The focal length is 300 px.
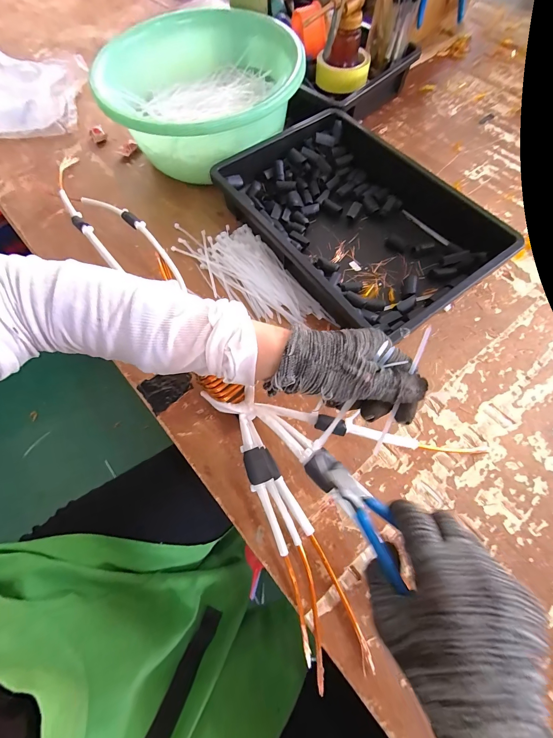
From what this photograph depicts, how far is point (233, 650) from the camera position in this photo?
429 millimetres

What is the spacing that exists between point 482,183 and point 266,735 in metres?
0.854

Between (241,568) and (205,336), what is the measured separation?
53.0cm

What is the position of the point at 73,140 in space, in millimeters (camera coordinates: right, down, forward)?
(-383, -429, 561)

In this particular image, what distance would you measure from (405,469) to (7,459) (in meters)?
1.298

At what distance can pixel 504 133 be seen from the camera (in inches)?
21.20

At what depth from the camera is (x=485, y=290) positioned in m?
0.411

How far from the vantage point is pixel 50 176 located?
527mm

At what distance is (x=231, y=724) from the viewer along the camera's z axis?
37.3 centimetres

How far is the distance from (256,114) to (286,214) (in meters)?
0.125

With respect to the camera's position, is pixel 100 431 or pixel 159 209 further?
pixel 100 431

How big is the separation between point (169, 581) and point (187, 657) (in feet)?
0.324

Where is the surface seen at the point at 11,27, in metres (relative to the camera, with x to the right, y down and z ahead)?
(-0.621, -0.801, 0.700)

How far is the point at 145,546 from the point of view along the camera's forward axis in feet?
1.273

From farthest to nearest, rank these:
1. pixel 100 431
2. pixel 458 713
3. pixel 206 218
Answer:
1. pixel 100 431
2. pixel 206 218
3. pixel 458 713

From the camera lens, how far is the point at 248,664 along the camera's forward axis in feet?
1.382

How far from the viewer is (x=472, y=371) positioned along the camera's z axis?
36.9 cm

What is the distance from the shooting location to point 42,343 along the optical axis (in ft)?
0.769

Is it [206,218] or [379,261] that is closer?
[379,261]

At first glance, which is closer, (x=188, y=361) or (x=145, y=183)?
(x=188, y=361)

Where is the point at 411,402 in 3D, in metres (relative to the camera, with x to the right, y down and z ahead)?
(0.106, 0.026, 0.234)

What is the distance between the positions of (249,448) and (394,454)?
17.1cm

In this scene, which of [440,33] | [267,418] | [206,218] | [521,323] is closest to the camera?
[267,418]
